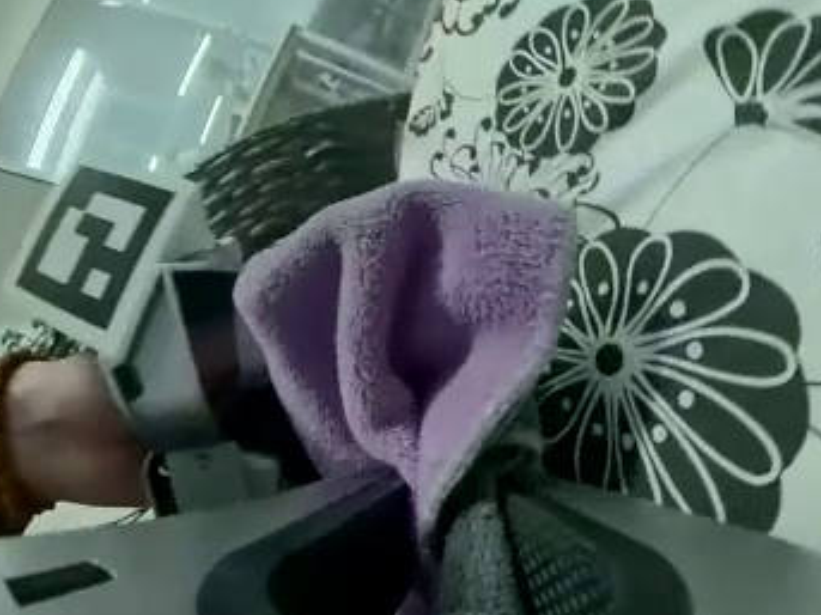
Say the depth of the purple cloth. Reply in plain English.
Answer: From where the picture was taken, the purple cloth is about 9.5 cm away.
Would you mind estimating how wide the purple cloth is? Reply in plain English.
Answer: The physical width of the purple cloth comes out to 7.5 cm.
